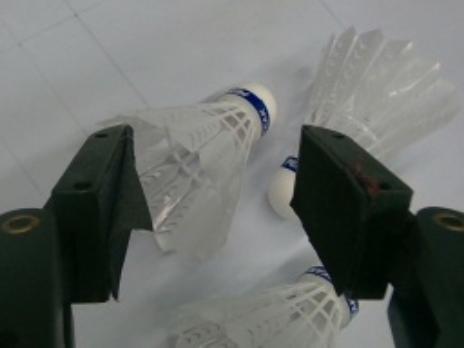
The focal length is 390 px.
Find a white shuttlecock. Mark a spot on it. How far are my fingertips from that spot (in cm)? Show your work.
Where the fingertips would meet: at (213, 164), depth ~ 10.8 cm
White shuttlecock: at (256, 341), depth ~ 11.9 cm
Forward = object depth - fingertip depth = 11.9 - 10.8 = 1.1 cm
Right of the fingertips ~ 1.3 cm
Down from the fingertips ~ 5.3 cm
Total distance = sqrt(forward**2 + right**2 + down**2) = sqrt(1.1**2 + 1.3**2 + 5.3**2) = 5.6 cm
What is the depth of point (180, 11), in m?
0.199
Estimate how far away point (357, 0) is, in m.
0.226
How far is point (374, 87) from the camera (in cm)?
15.3
